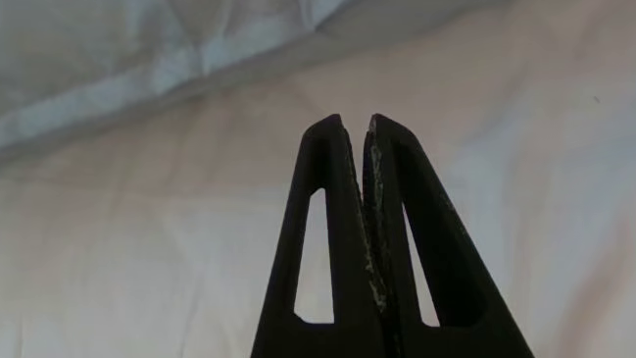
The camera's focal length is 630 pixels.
Prompt: Give me the direct distance from the spot at (x=519, y=188) to the spot at (x=627, y=243).
1. 5 cm
2. 10 cm
Response: 1.

Prompt: The spot at (x=627, y=243): more than 40 cm from the lens or not?
1. Yes
2. No
Response: 2.

Prompt: How far apart, point to point, are the spot at (x=231, y=350) and the spot at (x=463, y=188)?
1. 2 cm
2. 4 cm
3. 14 cm
4. 7 cm
Response: 3.

Prompt: What's the depth of the spot at (x=603, y=314) in this frame?
1. 78 cm
2. 54 cm
3. 38 cm
4. 26 cm
Response: 4.

